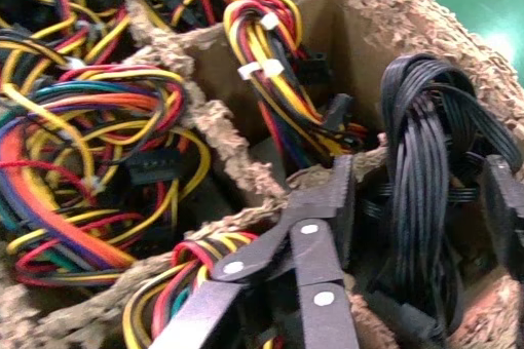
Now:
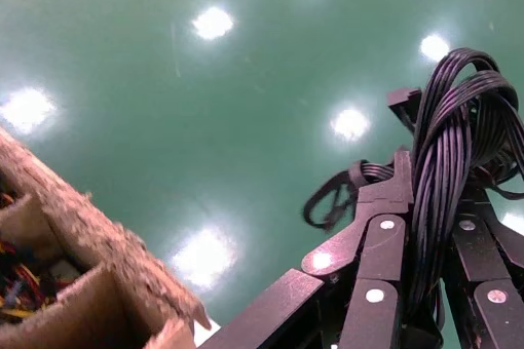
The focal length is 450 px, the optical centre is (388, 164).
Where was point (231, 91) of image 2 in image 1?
out of view
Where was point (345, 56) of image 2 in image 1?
out of view
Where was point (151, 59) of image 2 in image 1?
out of view
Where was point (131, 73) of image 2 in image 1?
out of view
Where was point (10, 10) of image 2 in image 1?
out of view
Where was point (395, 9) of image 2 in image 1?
out of view
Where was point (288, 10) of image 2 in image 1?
out of view
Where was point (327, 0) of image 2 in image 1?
out of view
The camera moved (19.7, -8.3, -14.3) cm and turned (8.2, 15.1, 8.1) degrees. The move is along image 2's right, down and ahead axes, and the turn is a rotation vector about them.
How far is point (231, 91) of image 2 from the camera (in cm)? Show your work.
In image 1: out of view, so can't triangulate
Depth by eye ≈ 172.0 cm
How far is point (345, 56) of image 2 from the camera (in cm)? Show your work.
In image 1: out of view, so can't triangulate
Depth by eye ≈ 207.3 cm
